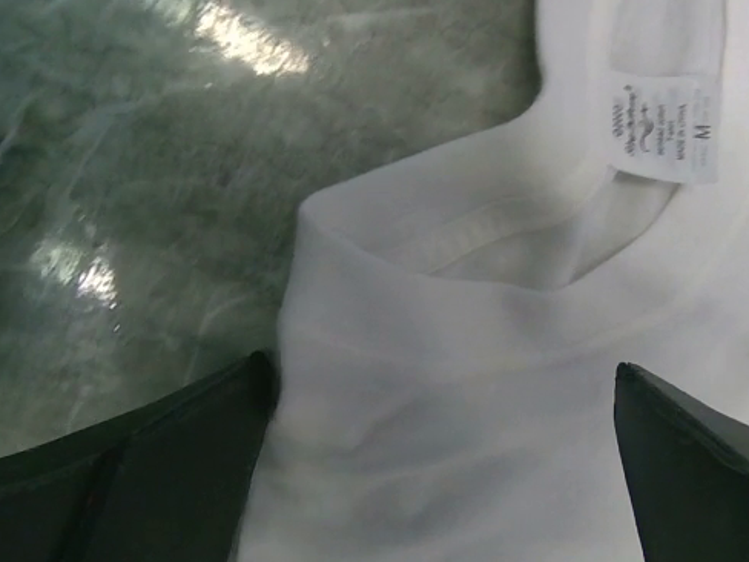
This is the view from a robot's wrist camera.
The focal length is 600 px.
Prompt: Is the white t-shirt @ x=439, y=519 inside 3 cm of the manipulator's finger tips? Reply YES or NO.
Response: NO

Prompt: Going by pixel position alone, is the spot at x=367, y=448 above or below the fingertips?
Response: below

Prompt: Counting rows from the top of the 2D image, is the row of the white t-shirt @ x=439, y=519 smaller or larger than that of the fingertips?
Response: larger

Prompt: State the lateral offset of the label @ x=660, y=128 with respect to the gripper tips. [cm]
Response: right 6.0 cm

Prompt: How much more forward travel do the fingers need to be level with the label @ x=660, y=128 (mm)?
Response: 63 mm

